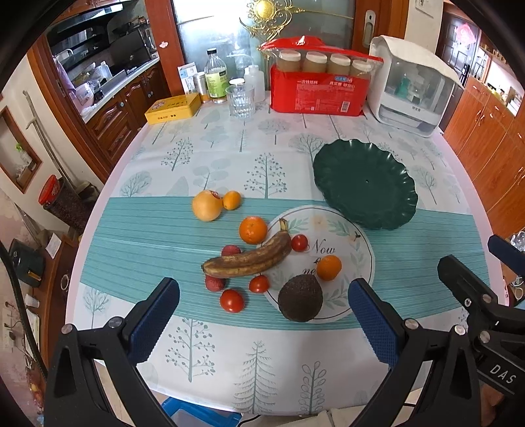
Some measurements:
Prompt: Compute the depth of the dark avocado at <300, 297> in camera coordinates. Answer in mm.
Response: 241 millimeters

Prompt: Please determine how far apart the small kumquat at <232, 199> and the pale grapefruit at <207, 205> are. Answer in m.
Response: 0.048 meters

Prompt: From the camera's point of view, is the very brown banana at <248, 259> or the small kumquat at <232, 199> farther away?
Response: the small kumquat

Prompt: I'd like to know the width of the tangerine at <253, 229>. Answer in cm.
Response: 4.5 centimeters

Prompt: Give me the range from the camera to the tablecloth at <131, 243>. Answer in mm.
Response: 347 millimeters

